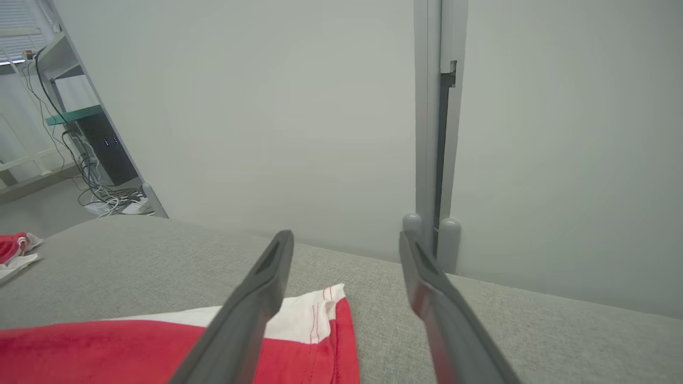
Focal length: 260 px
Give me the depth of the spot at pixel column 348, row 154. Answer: Approximately 529 mm
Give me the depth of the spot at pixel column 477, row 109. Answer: Approximately 388 mm
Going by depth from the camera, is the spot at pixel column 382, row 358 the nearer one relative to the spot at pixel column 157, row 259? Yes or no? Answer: Yes
